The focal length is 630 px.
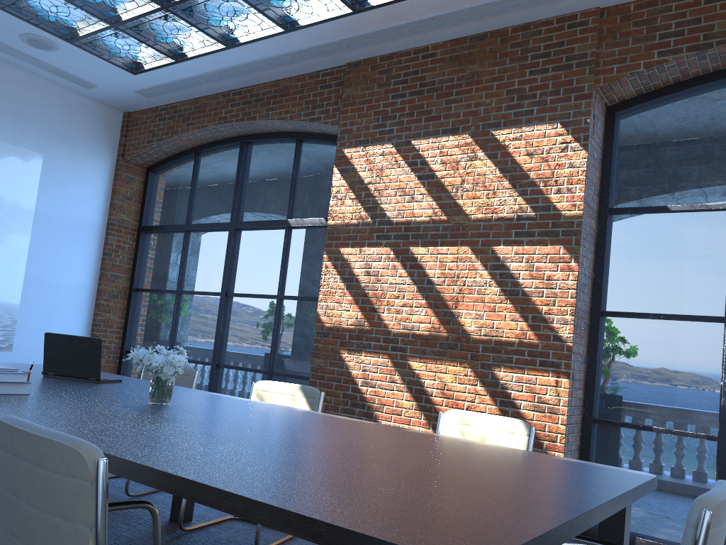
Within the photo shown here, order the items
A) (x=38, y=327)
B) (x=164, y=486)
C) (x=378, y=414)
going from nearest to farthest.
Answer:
1. (x=164, y=486)
2. (x=378, y=414)
3. (x=38, y=327)

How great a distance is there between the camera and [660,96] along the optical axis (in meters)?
4.84

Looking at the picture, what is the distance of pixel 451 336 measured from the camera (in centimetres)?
514

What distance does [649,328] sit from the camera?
4.74 metres

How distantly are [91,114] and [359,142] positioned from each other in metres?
4.06

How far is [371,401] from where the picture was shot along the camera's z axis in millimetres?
5495

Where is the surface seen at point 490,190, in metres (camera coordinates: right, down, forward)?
(1.04, -0.87, 5.12)

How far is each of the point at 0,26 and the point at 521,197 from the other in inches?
212

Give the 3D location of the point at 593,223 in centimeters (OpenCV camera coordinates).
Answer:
(180, -58, 491)

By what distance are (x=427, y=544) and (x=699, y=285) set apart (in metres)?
4.11

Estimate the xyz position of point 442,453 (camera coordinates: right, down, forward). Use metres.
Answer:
(0.32, 0.63, 2.52)

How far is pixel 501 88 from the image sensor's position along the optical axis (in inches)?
204

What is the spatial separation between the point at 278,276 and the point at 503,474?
5084mm

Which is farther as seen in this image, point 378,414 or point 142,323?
point 142,323

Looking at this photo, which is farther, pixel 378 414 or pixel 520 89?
pixel 378 414

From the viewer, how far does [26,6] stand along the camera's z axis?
5.81 meters

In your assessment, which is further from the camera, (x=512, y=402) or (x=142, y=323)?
(x=142, y=323)

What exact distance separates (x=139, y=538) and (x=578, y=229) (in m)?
3.60

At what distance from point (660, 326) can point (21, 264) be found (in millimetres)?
6782

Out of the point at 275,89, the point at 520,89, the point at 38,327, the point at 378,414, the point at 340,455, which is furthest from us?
the point at 38,327

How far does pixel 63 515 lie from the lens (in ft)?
4.43

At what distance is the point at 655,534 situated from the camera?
4527mm

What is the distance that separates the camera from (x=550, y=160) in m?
4.86
